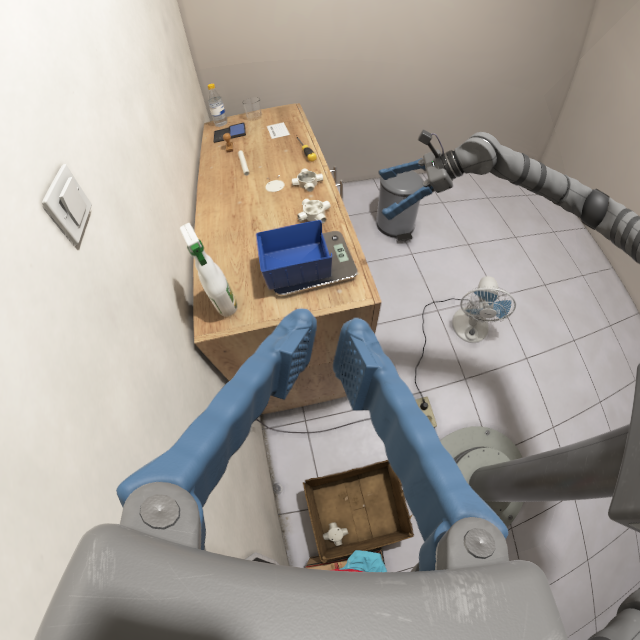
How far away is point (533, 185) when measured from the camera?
1.940ft

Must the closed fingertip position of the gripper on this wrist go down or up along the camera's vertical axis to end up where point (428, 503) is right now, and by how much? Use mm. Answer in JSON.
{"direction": "down", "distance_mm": 45}

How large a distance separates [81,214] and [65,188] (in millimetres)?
51

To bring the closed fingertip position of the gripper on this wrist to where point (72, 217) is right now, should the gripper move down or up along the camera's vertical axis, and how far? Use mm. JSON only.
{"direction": "up", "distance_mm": 148}

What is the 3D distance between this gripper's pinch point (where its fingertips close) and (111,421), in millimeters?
375

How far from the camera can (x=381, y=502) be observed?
125.9 centimetres

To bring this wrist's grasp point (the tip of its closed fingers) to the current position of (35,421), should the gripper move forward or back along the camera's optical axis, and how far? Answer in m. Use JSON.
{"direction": "forward", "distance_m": 0.060}

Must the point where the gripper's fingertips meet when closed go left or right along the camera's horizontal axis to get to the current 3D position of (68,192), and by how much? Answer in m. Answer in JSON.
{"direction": "left", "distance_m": 0.333}

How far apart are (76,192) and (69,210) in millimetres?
37

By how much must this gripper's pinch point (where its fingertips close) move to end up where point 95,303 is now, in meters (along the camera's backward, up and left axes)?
(-0.225, 0.035, 0.325)

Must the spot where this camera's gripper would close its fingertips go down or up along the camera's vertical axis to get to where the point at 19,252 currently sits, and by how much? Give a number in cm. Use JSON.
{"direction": "up", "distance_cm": 8.4}

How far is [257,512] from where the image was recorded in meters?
0.969

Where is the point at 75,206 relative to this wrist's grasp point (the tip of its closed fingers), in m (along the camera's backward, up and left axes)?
(-0.172, 0.166, 0.336)

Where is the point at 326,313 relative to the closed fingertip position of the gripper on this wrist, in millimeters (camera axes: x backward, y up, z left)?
(-630, 27, -13)

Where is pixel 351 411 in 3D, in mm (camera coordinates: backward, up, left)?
(-1474, -418, -144)

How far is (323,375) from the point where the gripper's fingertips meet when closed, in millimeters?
1026

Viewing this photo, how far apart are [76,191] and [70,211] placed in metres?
0.037

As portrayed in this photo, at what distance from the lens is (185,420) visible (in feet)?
2.103

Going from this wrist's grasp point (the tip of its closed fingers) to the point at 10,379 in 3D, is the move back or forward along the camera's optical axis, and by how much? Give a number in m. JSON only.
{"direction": "forward", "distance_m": 0.038}

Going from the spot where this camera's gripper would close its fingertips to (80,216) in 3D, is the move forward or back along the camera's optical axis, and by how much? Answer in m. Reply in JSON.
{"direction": "forward", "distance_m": 0.185}
